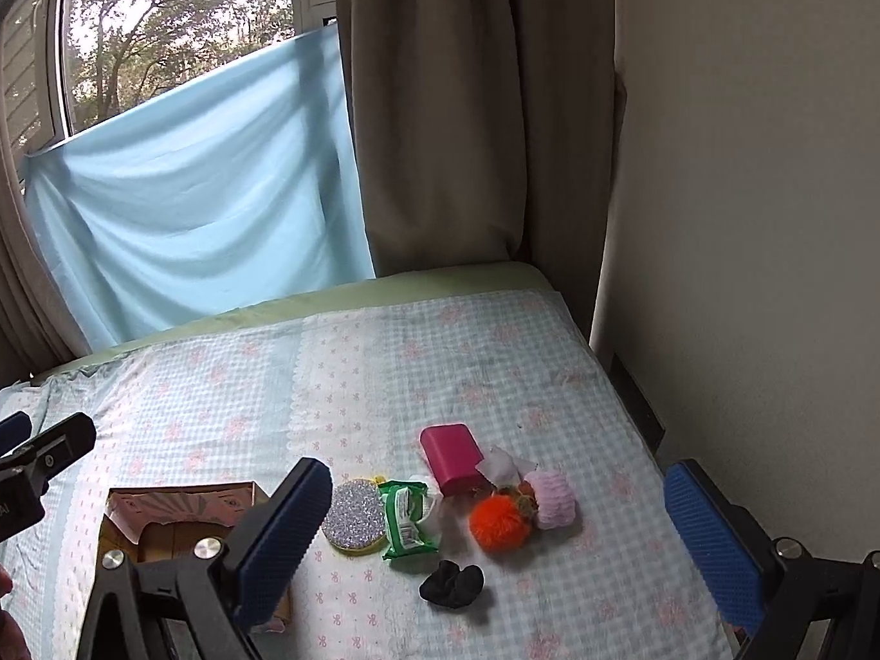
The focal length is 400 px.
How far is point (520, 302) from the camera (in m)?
0.81
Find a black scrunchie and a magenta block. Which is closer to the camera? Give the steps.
Black scrunchie: at (453, 583), depth ~ 39.7 cm
Magenta block: at (453, 458), depth ~ 51.1 cm
Compare the depths: 39.7 < 51.1
Closer to the camera: black scrunchie
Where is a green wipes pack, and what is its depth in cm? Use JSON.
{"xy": [408, 519], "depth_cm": 43.8}
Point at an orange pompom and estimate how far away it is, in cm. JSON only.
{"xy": [500, 522], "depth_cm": 43.5}
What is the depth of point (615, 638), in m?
0.36
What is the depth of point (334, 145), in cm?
86.1
